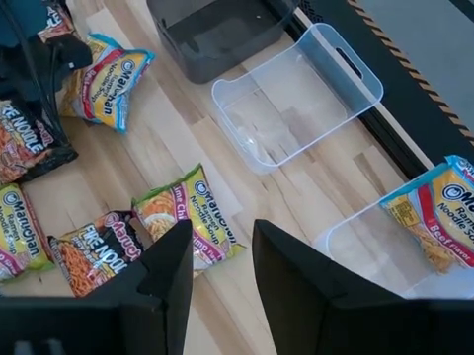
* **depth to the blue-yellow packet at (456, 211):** 14.6 inches
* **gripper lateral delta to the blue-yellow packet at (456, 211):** right: 11.6 inches
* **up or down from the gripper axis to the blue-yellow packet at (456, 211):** down
